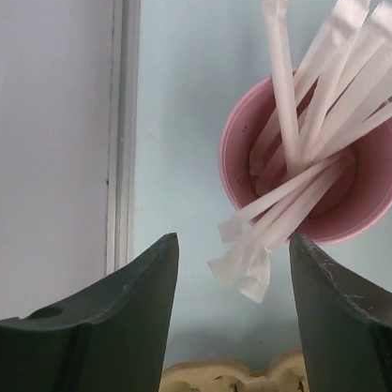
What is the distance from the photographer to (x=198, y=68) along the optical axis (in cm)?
37.1

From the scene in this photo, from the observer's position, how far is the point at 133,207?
396 millimetres

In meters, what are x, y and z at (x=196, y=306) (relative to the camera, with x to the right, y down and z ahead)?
(0.001, 0.114, 0.384)

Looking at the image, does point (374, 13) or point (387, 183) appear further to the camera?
point (387, 183)

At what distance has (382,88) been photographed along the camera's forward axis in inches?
6.51

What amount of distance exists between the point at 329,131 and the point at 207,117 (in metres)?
0.17

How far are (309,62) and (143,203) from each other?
24.4 centimetres

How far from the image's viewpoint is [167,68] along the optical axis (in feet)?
1.24

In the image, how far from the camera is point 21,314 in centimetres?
32.6

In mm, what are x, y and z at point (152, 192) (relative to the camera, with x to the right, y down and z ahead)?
(-44, -4, 389)

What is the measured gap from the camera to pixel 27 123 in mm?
318

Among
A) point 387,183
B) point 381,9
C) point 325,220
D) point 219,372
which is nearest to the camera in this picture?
point 381,9

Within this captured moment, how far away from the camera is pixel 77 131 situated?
38.5 centimetres

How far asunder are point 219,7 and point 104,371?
14.49 inches

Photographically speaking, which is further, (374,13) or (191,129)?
(191,129)

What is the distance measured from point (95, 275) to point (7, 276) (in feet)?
0.45

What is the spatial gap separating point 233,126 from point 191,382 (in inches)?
9.50

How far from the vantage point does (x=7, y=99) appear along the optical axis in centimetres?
29.4

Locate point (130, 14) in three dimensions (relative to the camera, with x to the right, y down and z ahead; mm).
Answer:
(-72, -202, 414)

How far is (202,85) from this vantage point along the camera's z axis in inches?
14.59

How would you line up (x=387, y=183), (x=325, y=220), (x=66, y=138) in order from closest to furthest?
1. (x=387, y=183)
2. (x=325, y=220)
3. (x=66, y=138)

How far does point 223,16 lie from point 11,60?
196mm

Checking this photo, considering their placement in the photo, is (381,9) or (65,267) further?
(65,267)
